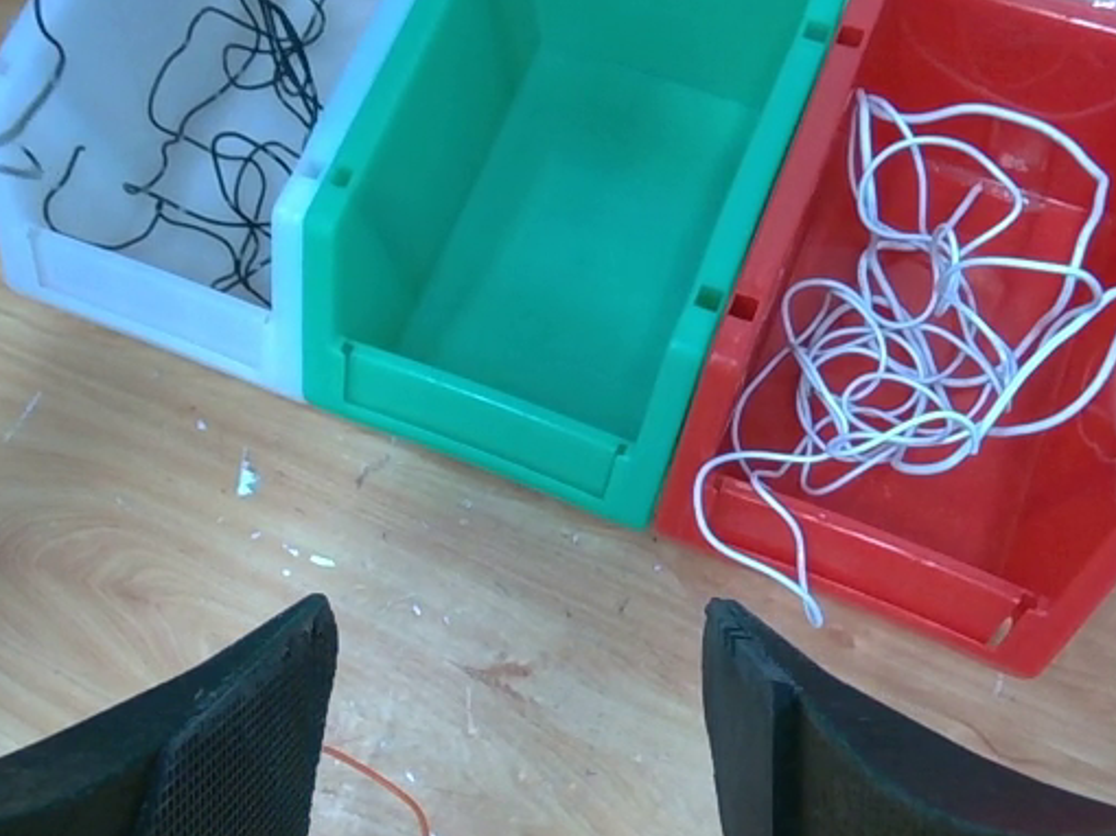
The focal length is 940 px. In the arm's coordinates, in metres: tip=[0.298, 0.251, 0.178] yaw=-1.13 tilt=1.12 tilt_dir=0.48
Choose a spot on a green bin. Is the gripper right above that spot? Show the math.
Green bin: at (559, 222)
Going straight down, the gripper lands at: (583, 687)
Offset right in the image ≈ -0.007 m
Offset up in the image ≈ 0.167 m
Image right, in the arm's axes = (cos(yaw), sin(yaw)) = (cos(-1.13), sin(-1.13)) = (0.427, -0.904)
Image up, in the arm's axes = (-sin(yaw), cos(yaw)) = (0.904, 0.427)
Move = offset right * image right + offset up * image up = -0.007 * (0.427, -0.904) + 0.167 * (0.904, 0.427) = (0.148, 0.078) m
Target = tip + move = (0.298, 0.251) + (0.148, 0.078) = (0.446, 0.329) m
Distance to move = sqrt(0.148^2 + 0.078^2) = 0.167 m
Lined up (within 0.02 m)? 0.167 >= 0.02, so no
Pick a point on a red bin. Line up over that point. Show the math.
Red bin: at (1040, 506)
Going straight down, the gripper lands at: (583, 687)
Offset right in the image ≈ 0.143 m
Offset up in the image ≈ 0.053 m
Image right, in the arm's axes = (cos(yaw), sin(yaw)) = (cos(-1.13), sin(-1.13)) = (0.427, -0.904)
Image up, in the arm's axes = (-sin(yaw), cos(yaw)) = (0.904, 0.427)
Move = offset right * image right + offset up * image up = 0.143 * (0.427, -0.904) + 0.053 * (0.904, 0.427) = (0.109, -0.107) m
Target = tip + move = (0.298, 0.251) + (0.109, -0.107) = (0.407, 0.144) m
Distance to move = sqrt(0.109^2 + (-0.107)^2) = 0.153 m
Lined up before moving (within 0.02 m)? 0.153 >= 0.02, so no
